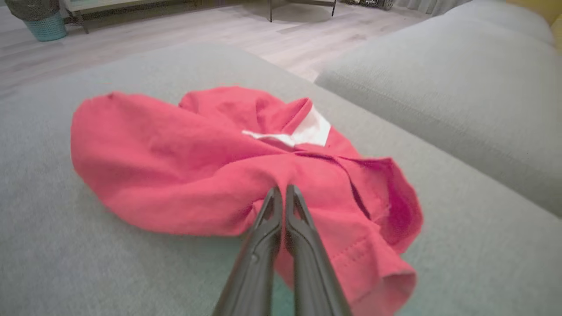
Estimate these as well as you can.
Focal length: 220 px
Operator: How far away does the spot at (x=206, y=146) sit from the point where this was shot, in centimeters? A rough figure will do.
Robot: Around 16 cm.
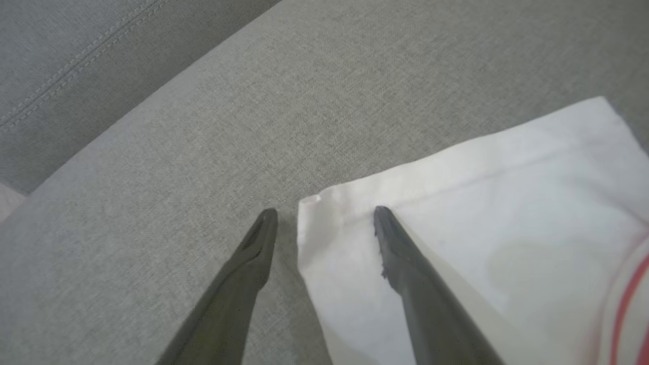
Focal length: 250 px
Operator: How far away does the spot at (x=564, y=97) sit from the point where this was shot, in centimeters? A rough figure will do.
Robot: Around 11 cm.
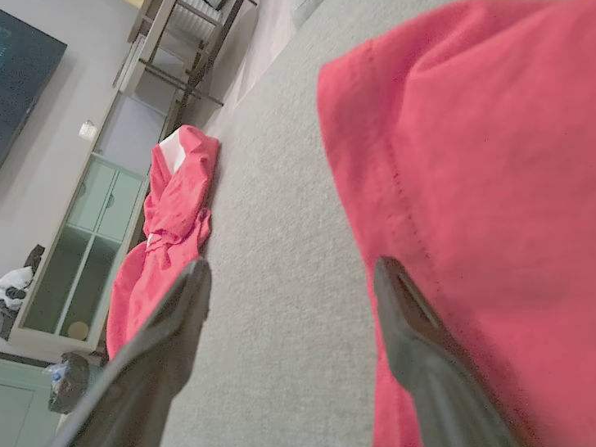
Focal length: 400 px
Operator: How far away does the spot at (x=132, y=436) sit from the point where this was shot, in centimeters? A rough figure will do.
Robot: Around 6 cm.
